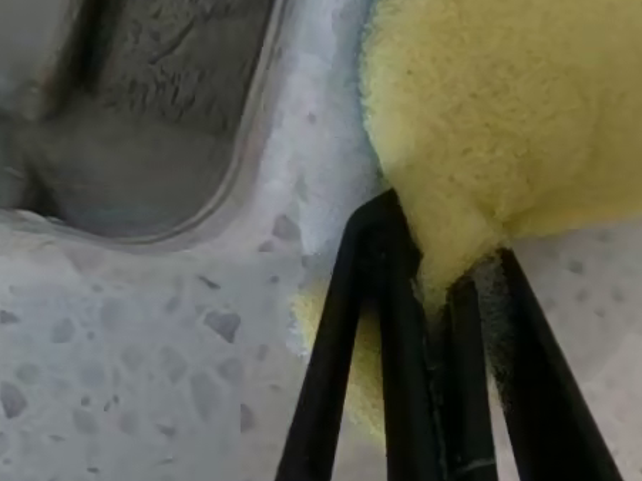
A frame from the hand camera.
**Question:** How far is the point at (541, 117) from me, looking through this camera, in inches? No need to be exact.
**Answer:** 5 inches

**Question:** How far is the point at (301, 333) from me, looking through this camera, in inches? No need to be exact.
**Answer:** 5 inches

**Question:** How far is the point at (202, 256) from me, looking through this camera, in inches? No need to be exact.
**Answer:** 5 inches

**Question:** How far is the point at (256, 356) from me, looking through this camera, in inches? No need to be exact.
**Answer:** 5 inches

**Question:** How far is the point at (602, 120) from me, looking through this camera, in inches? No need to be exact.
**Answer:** 5 inches

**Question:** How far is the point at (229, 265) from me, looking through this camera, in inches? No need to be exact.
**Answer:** 5 inches

